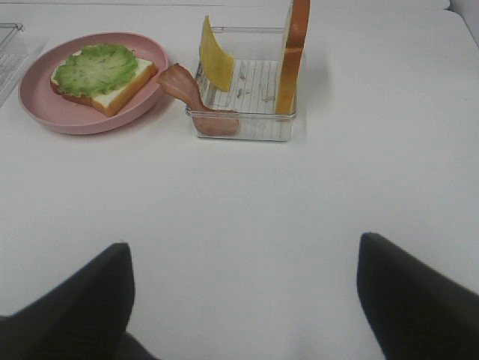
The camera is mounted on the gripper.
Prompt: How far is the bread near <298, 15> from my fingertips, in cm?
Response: 34.5 cm

